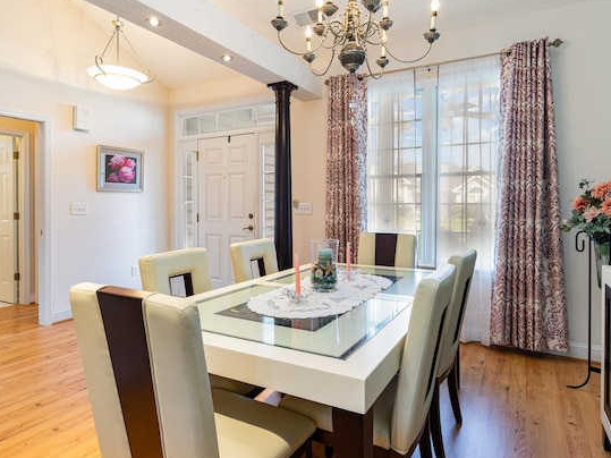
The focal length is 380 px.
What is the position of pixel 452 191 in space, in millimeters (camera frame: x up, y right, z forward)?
(332, 1284, 3366)

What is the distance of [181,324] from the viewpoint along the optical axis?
2.75ft

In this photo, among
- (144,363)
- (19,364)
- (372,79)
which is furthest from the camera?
(372,79)

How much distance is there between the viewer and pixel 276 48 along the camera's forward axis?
3301 millimetres

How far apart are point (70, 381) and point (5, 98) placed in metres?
2.66

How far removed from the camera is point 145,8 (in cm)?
217

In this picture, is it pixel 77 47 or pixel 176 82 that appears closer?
pixel 77 47

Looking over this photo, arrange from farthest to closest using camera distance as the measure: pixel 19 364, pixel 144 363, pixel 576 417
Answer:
pixel 19 364
pixel 576 417
pixel 144 363

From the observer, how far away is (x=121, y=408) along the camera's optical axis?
100cm

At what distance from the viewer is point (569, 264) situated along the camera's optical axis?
3.06 m

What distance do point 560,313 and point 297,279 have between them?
8.09 ft

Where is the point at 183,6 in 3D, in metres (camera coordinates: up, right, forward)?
(1.40, -0.77, 2.37)

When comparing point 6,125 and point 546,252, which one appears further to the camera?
point 6,125

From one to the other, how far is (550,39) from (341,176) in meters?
1.97

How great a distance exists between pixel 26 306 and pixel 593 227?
18.4ft

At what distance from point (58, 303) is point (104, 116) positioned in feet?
6.90

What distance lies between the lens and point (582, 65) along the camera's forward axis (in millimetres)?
2947

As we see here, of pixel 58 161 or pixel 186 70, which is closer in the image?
pixel 58 161

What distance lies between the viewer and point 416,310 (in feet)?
3.93

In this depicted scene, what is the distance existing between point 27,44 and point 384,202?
3727 mm

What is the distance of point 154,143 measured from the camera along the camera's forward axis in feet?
16.1

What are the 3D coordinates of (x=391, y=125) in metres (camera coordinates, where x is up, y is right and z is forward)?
(0.97, 0.80, 3.58)

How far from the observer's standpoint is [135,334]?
2.98 ft
